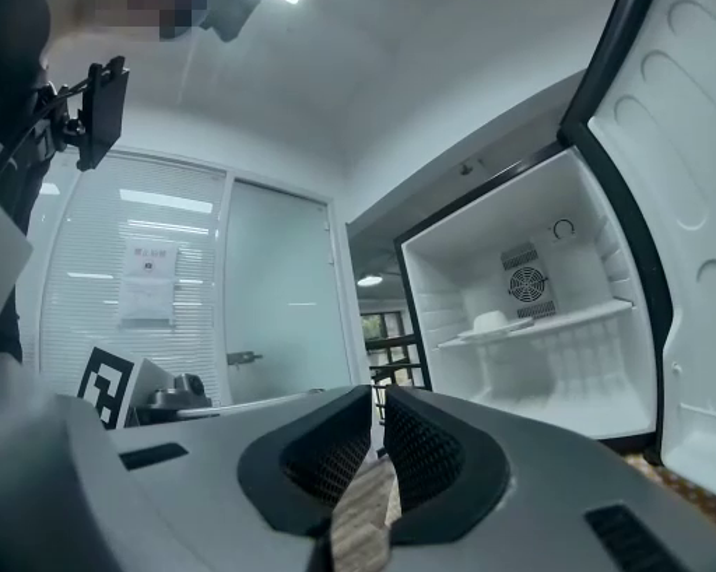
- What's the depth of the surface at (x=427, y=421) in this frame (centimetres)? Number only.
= 7
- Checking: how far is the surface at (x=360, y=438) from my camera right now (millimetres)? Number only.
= 92
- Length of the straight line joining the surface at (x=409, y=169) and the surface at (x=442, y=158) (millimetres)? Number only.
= 273
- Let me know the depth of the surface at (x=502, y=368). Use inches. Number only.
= 18
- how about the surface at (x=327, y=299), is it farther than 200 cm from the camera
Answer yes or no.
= No.
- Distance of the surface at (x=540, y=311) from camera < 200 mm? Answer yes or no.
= No.
